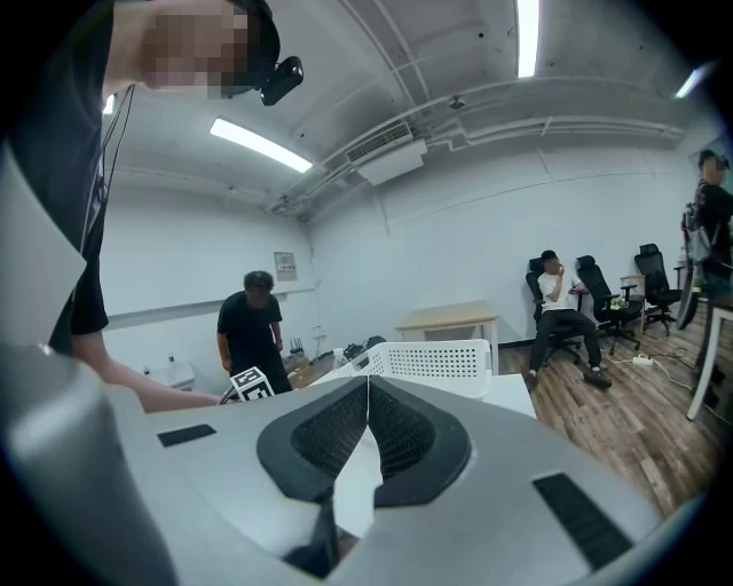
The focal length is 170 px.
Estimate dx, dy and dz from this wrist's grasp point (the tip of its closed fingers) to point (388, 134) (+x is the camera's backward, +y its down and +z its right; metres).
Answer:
(-1.538, -1.946, 0.252)

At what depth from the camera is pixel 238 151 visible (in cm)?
160.9

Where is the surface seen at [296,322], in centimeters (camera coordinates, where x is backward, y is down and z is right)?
(-313.8, 56.7, -137.4)

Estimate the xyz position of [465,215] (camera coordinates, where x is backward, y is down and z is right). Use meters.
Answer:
(-2.134, -1.077, 1.362)

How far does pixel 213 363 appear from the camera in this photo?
1.845 m

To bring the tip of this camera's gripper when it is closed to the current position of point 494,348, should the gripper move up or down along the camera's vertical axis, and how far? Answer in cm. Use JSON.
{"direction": "down", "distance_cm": 45.4}

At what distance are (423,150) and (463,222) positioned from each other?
44.10 inches

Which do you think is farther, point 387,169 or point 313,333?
point 313,333

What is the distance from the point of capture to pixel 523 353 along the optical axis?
171.5cm

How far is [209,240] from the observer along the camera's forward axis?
6.441 feet

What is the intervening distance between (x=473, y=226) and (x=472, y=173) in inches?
31.73

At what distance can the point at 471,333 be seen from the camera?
2212mm

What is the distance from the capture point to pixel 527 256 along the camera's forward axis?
5.816ft

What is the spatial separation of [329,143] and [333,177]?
1.775 ft

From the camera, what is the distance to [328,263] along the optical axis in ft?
11.147

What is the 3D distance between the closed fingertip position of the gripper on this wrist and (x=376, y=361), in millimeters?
485

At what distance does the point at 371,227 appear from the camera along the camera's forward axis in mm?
2867

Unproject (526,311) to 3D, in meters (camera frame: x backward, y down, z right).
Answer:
(-1.834, 0.259, 2.102)

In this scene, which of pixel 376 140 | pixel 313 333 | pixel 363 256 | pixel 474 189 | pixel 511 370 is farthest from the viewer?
pixel 313 333

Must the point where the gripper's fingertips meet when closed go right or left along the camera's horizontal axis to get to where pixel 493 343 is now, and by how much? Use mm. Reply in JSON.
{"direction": "right", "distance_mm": 1128}

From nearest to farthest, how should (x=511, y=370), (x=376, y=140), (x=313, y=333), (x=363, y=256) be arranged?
(x=511, y=370) → (x=376, y=140) → (x=363, y=256) → (x=313, y=333)

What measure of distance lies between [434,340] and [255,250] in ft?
10.677

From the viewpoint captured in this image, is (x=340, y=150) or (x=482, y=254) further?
(x=482, y=254)

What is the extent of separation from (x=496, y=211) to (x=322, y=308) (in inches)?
137.52

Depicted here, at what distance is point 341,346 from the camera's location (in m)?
3.438

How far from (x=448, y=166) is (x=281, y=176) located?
2662mm

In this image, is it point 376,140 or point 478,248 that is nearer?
point 376,140
